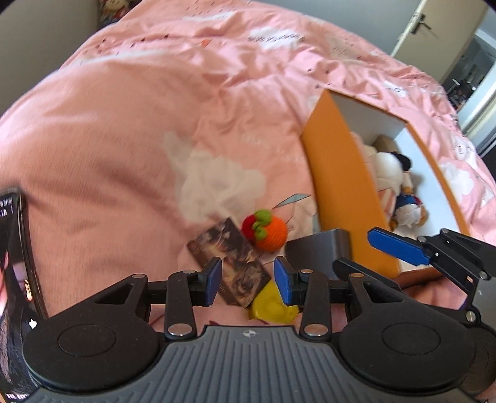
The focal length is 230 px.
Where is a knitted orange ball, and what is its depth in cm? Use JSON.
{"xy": [268, 233], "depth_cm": 25.4}
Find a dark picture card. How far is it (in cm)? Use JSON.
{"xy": [231, 259], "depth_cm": 23.4}
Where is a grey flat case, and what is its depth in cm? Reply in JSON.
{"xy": [316, 249], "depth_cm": 24.0}
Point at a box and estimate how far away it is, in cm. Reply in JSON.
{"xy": [344, 189], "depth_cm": 26.2}
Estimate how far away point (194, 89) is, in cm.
30.9
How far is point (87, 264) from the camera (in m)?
0.11
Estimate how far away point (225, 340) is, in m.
0.06
